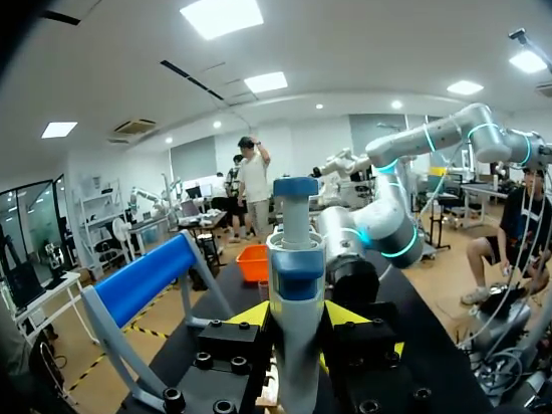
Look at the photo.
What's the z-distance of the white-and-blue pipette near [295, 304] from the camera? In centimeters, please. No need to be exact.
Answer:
8
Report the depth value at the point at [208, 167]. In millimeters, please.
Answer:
5822
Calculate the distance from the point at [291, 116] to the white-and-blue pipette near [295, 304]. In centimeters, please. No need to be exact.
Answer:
538
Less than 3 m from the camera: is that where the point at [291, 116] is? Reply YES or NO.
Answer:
NO
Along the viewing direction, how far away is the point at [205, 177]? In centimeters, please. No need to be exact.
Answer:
588
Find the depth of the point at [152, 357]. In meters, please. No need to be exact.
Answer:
1.13
